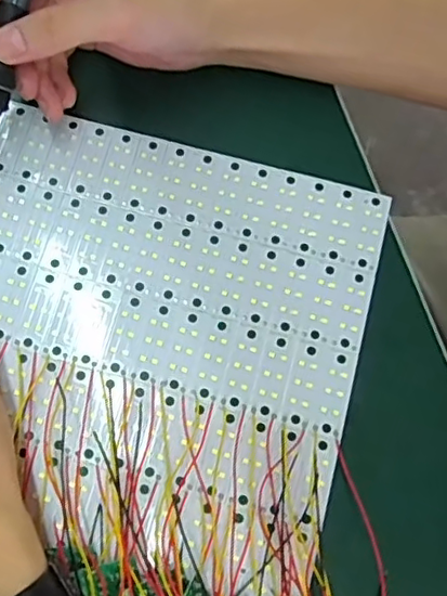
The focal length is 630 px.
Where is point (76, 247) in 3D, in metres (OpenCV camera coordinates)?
(-0.080, -0.027, 0.337)

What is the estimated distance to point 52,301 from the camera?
33.0cm

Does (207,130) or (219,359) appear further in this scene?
(207,130)

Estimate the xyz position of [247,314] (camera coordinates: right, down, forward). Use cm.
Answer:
(1.2, 0.9, 34.0)

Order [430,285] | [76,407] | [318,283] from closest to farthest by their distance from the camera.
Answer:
1. [76,407]
2. [318,283]
3. [430,285]

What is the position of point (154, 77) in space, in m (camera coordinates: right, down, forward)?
(-0.041, -0.127, 0.368)

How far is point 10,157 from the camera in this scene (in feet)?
1.15

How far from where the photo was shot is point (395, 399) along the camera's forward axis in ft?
1.17

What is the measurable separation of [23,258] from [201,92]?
5.55 inches

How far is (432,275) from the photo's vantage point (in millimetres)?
536

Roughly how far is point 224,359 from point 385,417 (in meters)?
0.10

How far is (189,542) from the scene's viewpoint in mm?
302

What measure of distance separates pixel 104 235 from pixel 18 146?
7.4 cm

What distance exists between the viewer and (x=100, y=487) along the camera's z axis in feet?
1.00

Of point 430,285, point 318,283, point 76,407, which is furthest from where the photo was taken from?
point 430,285

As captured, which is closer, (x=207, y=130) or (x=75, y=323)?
(x=75, y=323)

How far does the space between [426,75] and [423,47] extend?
18 mm

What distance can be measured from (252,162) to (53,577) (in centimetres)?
24.0

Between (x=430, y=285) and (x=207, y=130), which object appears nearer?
(x=207, y=130)

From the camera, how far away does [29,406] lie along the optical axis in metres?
0.31

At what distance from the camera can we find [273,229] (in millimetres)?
355

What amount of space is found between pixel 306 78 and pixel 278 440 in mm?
205

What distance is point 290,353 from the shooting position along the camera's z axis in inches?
13.25
